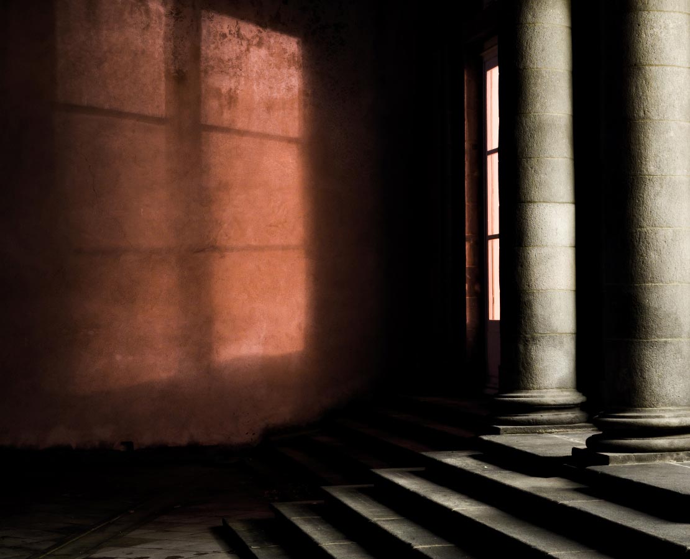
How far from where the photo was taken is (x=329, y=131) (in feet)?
32.8

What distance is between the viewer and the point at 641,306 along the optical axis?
4953 mm

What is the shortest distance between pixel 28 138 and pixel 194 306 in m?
2.37

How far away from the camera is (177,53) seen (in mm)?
9586

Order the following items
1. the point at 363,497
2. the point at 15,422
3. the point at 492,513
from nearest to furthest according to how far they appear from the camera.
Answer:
the point at 492,513
the point at 363,497
the point at 15,422

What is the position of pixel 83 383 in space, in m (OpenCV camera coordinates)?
(-2.65, 1.06, 9.26)

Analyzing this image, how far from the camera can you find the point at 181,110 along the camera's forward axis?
9562 mm

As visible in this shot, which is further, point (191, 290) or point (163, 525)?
point (191, 290)

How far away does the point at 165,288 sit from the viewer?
9.45 m

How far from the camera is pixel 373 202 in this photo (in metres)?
10.2

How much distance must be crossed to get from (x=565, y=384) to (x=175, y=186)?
4824 mm

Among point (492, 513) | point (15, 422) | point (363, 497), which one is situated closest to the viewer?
point (492, 513)

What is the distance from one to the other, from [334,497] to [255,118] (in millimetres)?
4992

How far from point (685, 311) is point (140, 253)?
5.95 metres

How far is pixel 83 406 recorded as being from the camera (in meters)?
9.26

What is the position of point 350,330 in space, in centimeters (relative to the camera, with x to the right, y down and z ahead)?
(6, 56, 1004)

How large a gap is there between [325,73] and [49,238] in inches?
135

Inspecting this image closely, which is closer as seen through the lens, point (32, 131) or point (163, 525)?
point (163, 525)

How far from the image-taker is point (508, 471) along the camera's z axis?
17.9 ft

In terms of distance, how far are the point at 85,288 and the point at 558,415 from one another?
16.9 feet

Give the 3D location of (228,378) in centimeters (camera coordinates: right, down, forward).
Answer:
(-123, 105, 966)

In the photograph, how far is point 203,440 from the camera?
31.3ft

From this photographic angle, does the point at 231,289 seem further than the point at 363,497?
Yes
